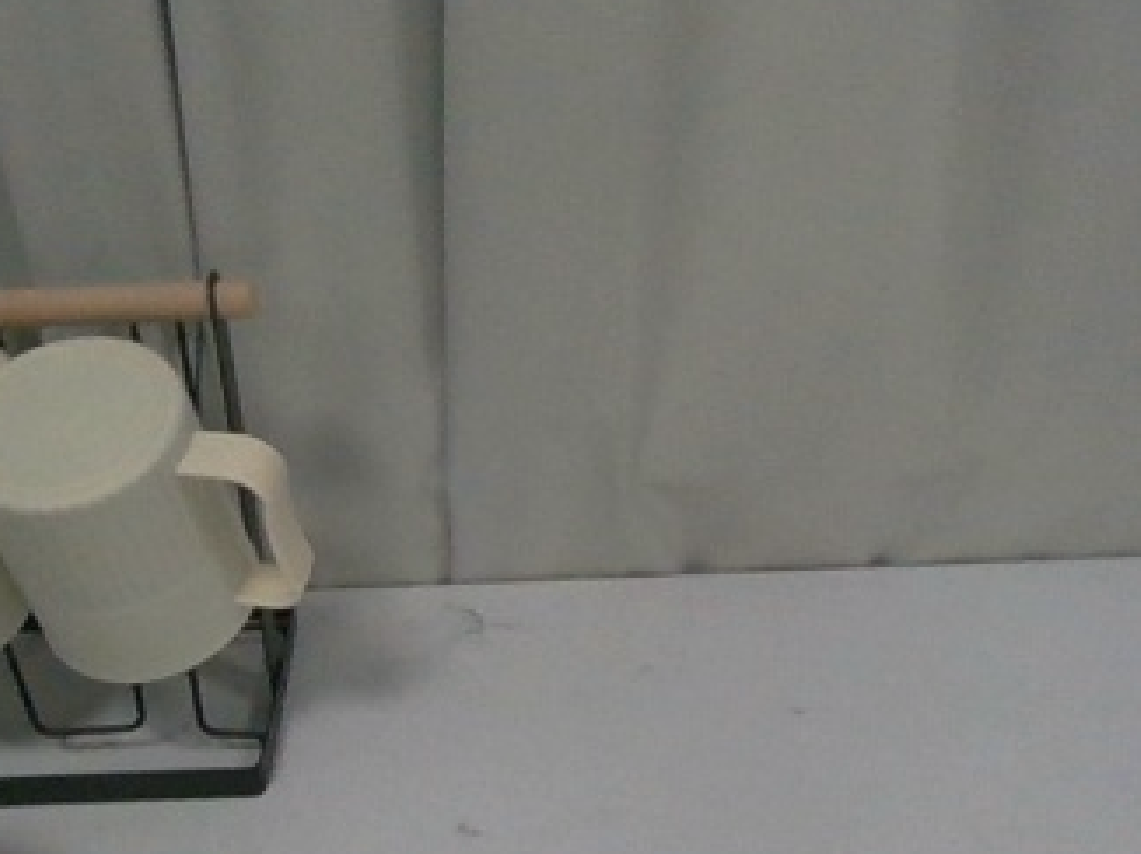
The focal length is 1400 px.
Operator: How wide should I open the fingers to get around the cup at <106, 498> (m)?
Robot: The cup at <106, 498>: about 0.085 metres.
